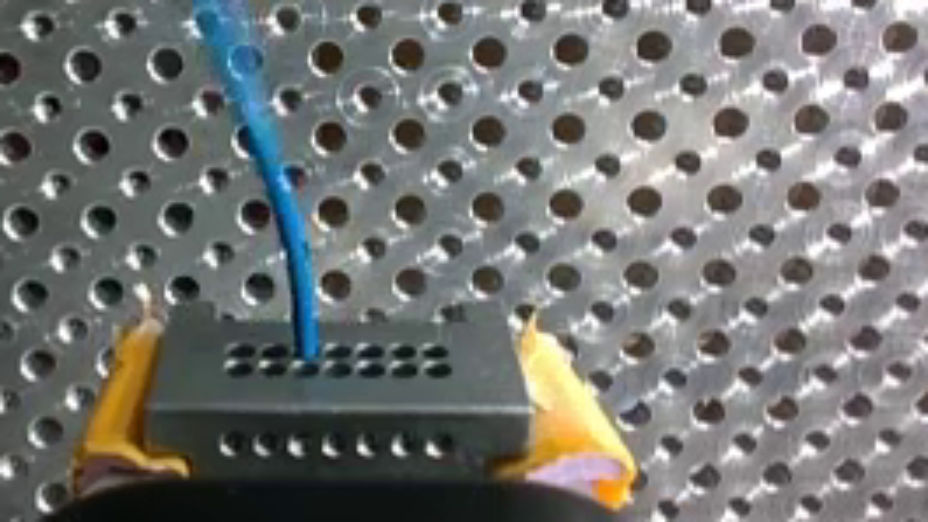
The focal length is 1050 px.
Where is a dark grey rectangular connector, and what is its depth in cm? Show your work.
Position in the image: (407, 404)
Opposite edges: (152, 390), (523, 390)
Apparent span = 523 - 152 = 371 px
Real span: about 4.0 cm
Distance from the camera = focal length * real span / apparent span = 1050 * 4.0 / 371 = 11.3 cm
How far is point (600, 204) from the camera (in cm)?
27.1
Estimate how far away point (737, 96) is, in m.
0.264
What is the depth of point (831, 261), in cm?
27.6
